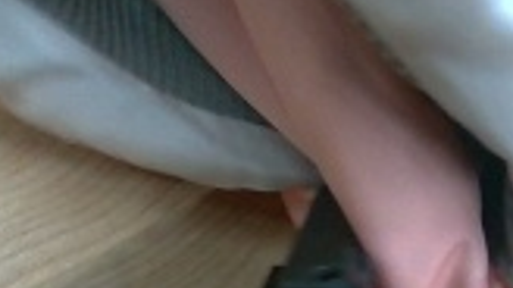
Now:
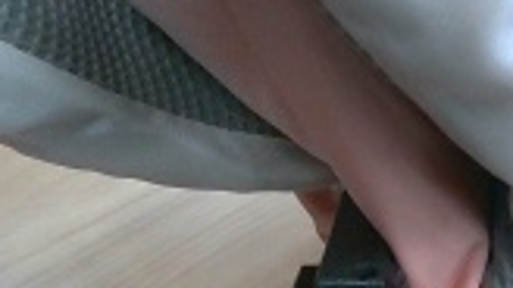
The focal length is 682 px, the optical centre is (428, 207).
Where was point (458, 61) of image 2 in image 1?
moved
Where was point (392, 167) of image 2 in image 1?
moved
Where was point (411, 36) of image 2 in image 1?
moved
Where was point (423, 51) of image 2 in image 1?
moved
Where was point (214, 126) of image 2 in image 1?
moved
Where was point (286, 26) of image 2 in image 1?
moved
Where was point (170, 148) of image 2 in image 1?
moved
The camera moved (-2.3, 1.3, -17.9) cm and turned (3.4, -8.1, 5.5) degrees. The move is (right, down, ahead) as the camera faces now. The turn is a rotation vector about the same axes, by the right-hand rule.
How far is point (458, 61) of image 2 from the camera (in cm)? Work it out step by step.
Match in image 1: it moved, so can't triangulate
Depth ≈ 6.2 cm
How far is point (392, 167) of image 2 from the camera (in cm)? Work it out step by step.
Match in image 1: it moved, so can't triangulate
Depth ≈ 8.0 cm
